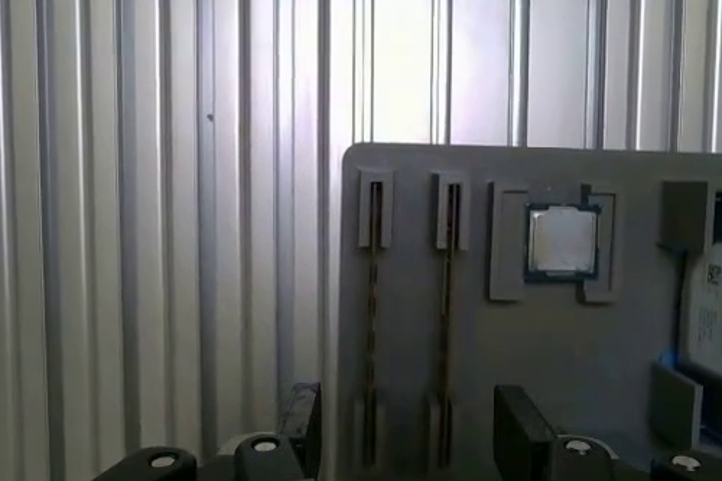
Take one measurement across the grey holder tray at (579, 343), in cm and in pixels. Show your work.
Physical size ~ 16.5 cm
Opposite edges: (340, 344), (665, 351)
Size in pixels = sqrt((665 - 340)**2 + (351 - 344)**2) = 325 px
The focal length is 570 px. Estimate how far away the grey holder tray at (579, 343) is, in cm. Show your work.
Depth = focal length * physical size / size in pixels = 570 * 16.5 / 325 = 28.9 cm
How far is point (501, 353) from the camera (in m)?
0.29
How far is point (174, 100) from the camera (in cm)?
28.6
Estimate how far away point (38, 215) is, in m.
0.29
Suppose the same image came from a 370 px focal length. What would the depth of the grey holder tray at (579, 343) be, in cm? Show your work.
Depth = focal length * physical size / size in pixels = 370 * 16.5 / 325 = 18.8 cm
